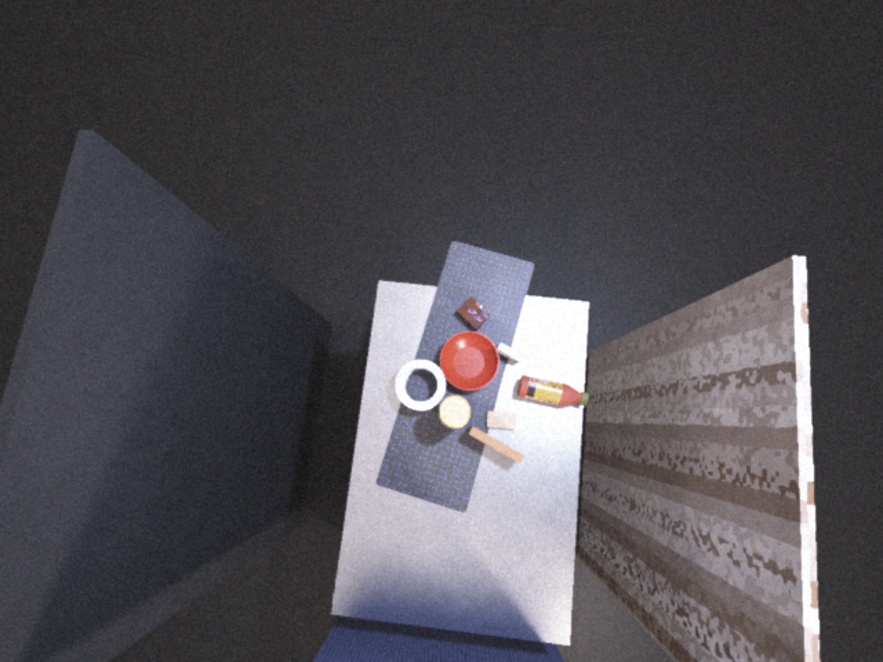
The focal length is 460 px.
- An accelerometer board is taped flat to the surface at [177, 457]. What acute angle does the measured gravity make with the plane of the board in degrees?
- 0 degrees
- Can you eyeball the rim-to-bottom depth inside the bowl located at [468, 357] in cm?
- 3 centimeters
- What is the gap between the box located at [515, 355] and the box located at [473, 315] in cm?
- 6 centimeters
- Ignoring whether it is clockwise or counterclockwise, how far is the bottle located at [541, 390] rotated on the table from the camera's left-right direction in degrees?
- 12 degrees
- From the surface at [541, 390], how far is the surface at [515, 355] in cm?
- 10 centimeters
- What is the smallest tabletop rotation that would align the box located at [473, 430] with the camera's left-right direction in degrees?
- 30 degrees
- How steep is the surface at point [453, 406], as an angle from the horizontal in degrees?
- 1 degree
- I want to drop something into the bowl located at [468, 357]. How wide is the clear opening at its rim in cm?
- 13 centimeters
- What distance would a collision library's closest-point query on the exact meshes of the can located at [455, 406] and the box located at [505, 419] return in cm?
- 4 centimeters
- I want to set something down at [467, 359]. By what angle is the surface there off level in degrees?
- 0 degrees
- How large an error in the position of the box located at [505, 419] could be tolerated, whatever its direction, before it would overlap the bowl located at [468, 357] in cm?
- 6 centimeters
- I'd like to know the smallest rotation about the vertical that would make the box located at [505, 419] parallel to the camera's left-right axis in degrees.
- 5 degrees
